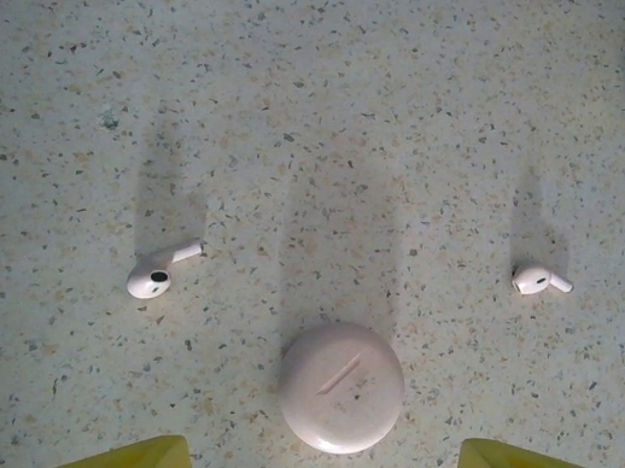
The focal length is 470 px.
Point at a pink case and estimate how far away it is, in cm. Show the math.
Position in the image: (342, 386)
Endpoints: (341, 323), (341, 454)
Size in pixels = 454 - 323 = 131 px
Real size: about 4.8 cm
Depth = focal length * real size / size in pixels = 470 * 4.8 / 131 = 17.2 cm
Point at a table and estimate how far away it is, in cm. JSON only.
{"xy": [438, 134], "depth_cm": 22.3}
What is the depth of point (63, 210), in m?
0.176
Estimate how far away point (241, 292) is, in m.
0.188
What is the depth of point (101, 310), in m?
0.174
